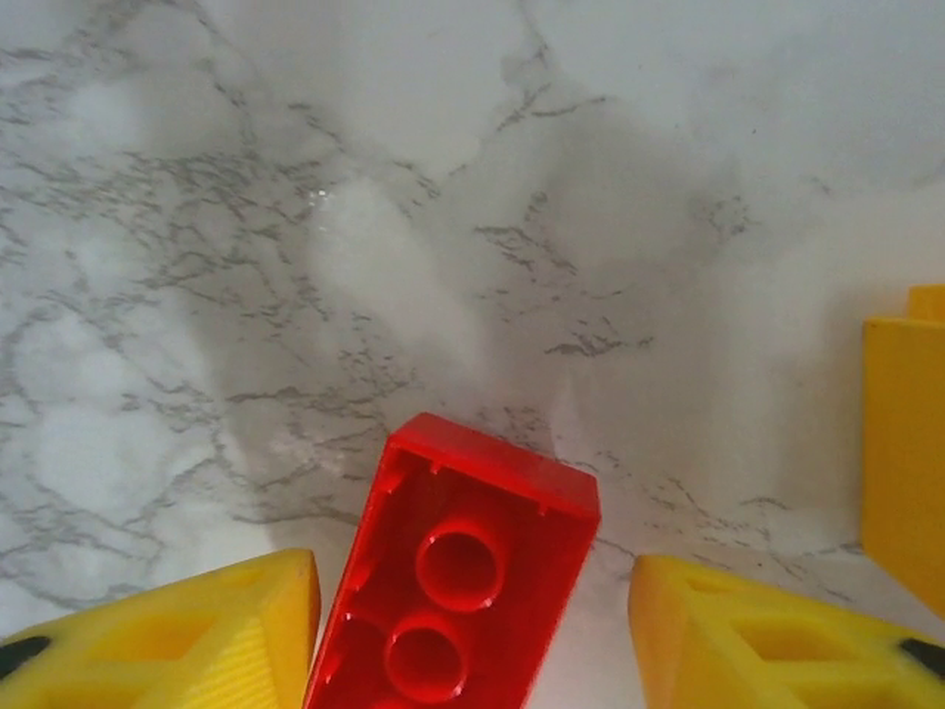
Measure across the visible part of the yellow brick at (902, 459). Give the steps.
Physical size ≈ 3.8 cm
Edges: (902, 318), (902, 584)
Size in pixels = 584 − 318 = 266 px
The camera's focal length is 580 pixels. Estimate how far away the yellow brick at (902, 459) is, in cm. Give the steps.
Distance = focal length × physical size / size in pixels = 580 × 3.8 / 266 = 8.3 cm
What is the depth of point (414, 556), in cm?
9.4
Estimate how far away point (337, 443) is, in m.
0.108
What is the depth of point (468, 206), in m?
0.099
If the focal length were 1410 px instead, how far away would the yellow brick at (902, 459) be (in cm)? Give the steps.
Distance = focal length × physical size / size in pixels = 1410 × 3.8 / 266 = 20.1 cm
